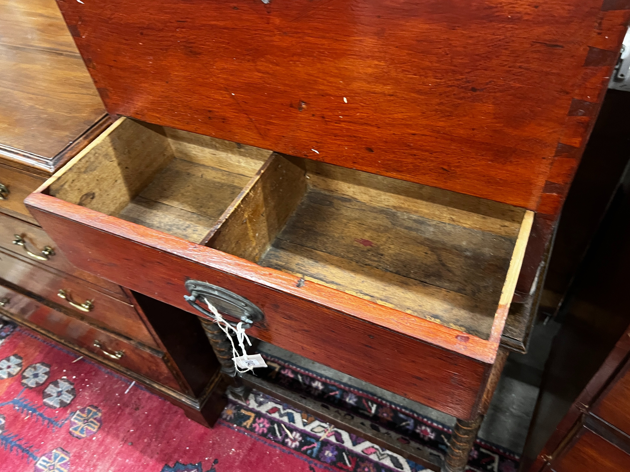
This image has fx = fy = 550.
How long is the drawer near column 299, row 253 in actual size?
a) 62.9 centimetres b) 100.6 centimetres
a

From where this photo was taken, how far away is the turned wooden leg near column 225, row 359?
a) 97.6 centimetres b) 153.6 centimetres c) 62.1 centimetres d) 39.4 centimetres
a

Can you see whether the drawer near column 299, row 253 or the white string tag near column 240, row 340 is farther from the camera?
a) the drawer b) the white string tag
a

How far are the drawer near column 299, row 253 and the turned wooden leg near column 225, row 359 from each other?
a) 30.9 centimetres b) 55.3 centimetres
a

